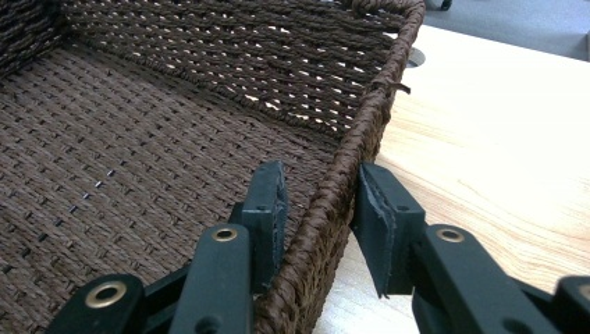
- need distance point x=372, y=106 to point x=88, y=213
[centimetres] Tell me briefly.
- Roughly 20.1 centimetres in a straight line.
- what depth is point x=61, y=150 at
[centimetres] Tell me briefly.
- 24.0 centimetres from the camera.
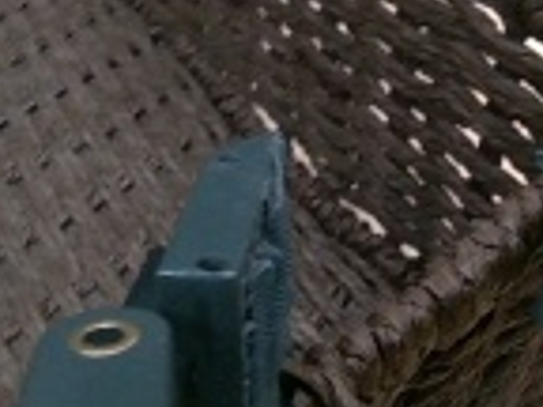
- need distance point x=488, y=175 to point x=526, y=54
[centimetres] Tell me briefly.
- Roughly 3.2 centimetres in a straight line.
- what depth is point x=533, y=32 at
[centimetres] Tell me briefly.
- 16.3 centimetres from the camera.
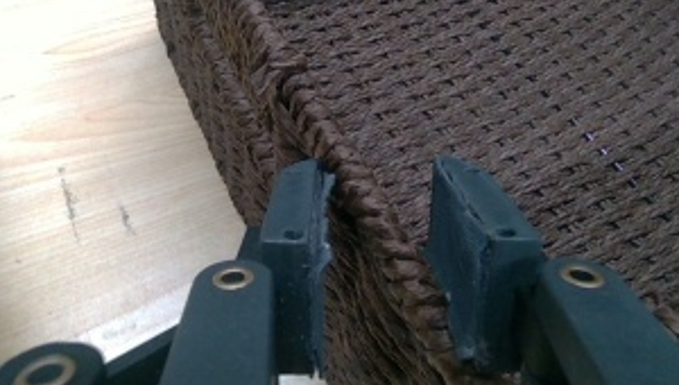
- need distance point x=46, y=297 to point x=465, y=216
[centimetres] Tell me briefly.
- Roughly 18.2 centimetres in a straight line.
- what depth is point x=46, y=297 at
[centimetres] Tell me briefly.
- 19.5 centimetres from the camera.
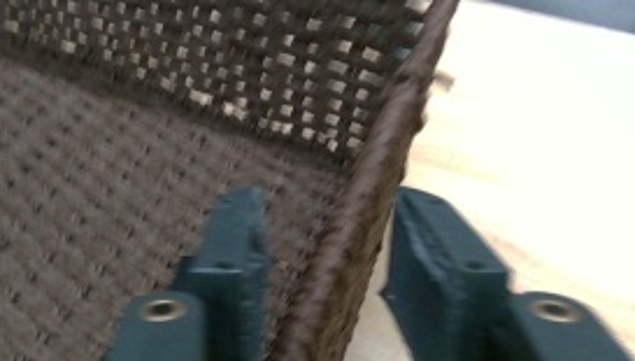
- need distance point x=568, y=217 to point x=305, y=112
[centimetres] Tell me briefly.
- Roughly 14.7 centimetres in a straight line.
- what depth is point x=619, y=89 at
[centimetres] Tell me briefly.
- 35.1 centimetres from the camera.
